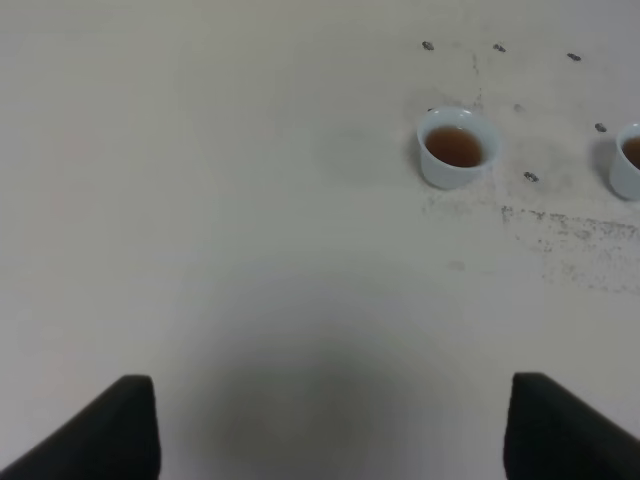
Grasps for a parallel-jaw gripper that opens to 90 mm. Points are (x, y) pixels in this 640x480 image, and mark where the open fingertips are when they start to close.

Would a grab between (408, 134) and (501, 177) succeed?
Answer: Yes

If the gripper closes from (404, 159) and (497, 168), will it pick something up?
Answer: Yes

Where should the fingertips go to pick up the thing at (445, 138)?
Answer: [[398, 142], [503, 181]]

